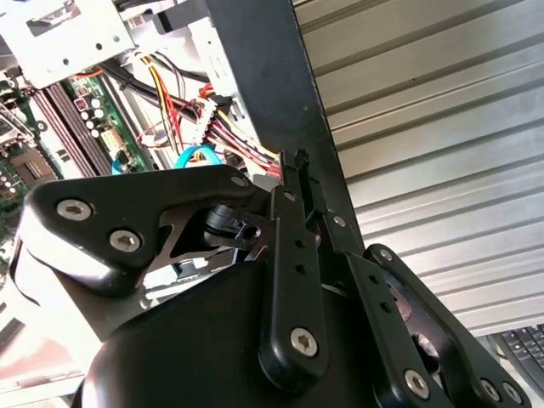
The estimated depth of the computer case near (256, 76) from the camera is 157 millimetres.
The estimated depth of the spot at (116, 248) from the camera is 70 millimetres.
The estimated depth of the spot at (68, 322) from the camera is 69 millimetres.
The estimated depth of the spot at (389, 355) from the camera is 71 millimetres.
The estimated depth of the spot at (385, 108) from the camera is 332 millimetres.
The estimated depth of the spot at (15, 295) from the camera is 79 millimetres.
